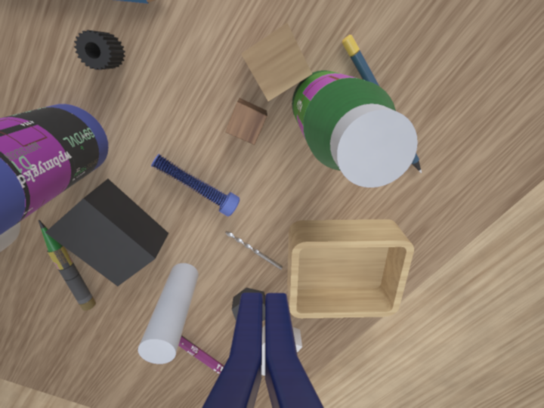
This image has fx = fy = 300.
Input: What distance is the cube located at (246, 121) from the camera at? Reply in plain English.
Output: The cube located at (246, 121) sits 20.4 centimeters from the camera.
Input: Give me the direct distance from the cube located at (246, 121) to the bottle located at (353, 128). Reply in plain English.
Output: Straight-line distance, the cube located at (246, 121) to the bottle located at (353, 128): 11.0 centimeters.
Input: Distance of the bolt located at (208, 191) from the lens? Reply in plain English.
Output: Relative to the camera, the bolt located at (208, 191) sits at a depth of 23.5 centimeters.
